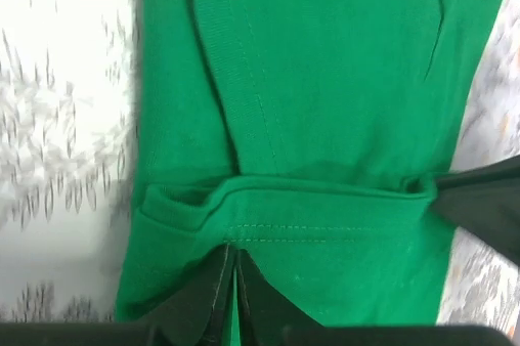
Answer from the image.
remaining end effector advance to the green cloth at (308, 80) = 6.0 centimetres
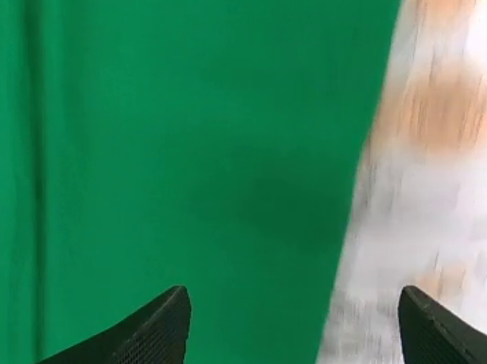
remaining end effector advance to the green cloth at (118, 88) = 8.1 centimetres
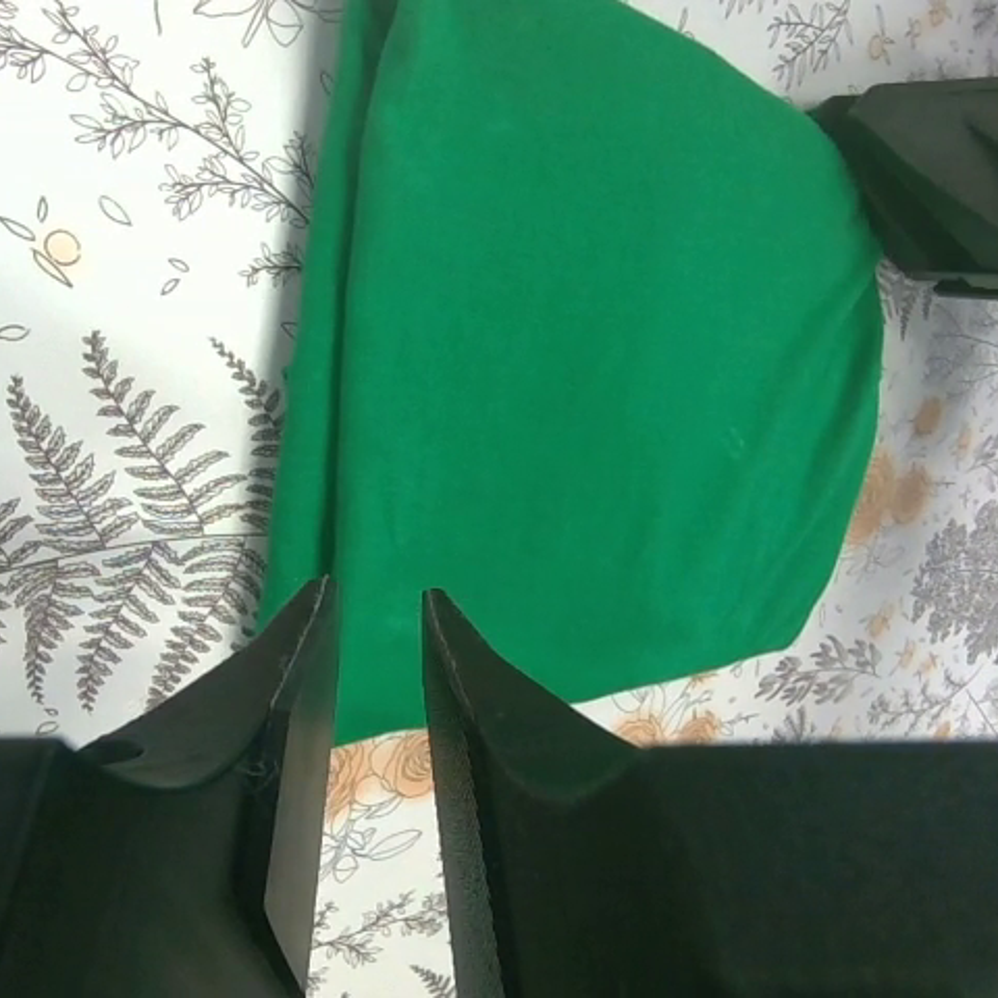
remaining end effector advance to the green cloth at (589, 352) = 11.0 centimetres
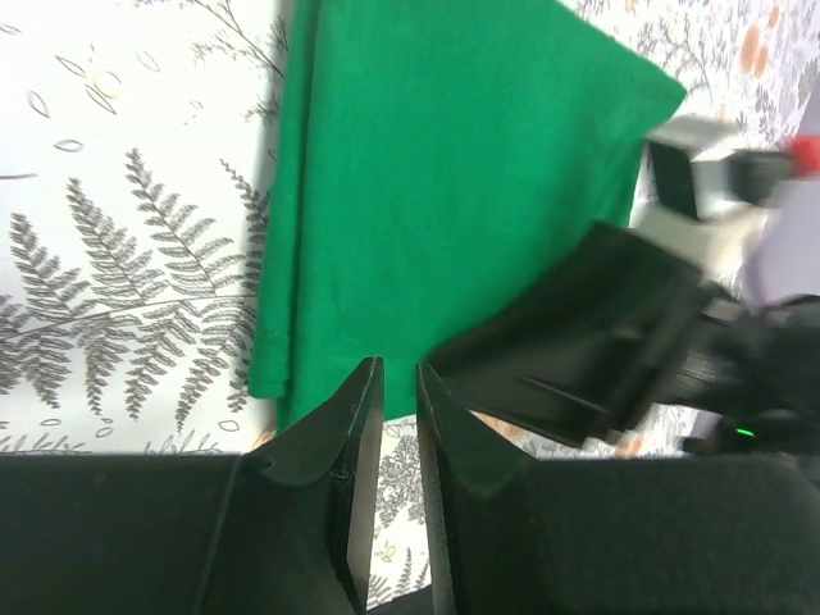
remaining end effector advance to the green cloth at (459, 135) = 11.8 centimetres
